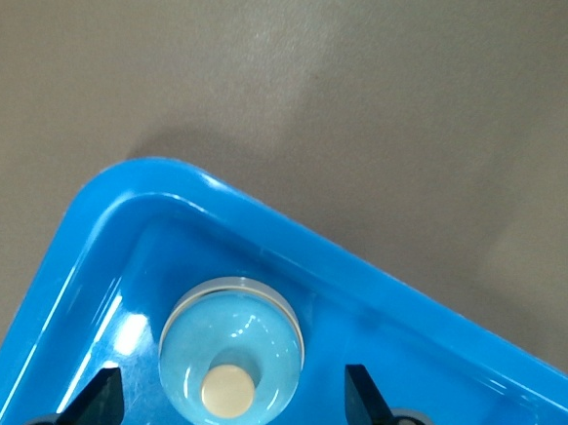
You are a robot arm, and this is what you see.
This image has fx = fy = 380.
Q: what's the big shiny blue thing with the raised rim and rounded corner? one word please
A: tray
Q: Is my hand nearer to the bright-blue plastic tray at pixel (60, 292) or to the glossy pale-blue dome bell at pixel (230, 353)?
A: Of the bright-blue plastic tray at pixel (60, 292) and the glossy pale-blue dome bell at pixel (230, 353), the fingers are closer to the glossy pale-blue dome bell.
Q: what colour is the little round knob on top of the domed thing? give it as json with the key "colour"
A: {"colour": "cream"}
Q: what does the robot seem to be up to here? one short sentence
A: it looks like it's lining up to grab the round object with the knob.
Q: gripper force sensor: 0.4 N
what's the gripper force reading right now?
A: it's 0.4 N
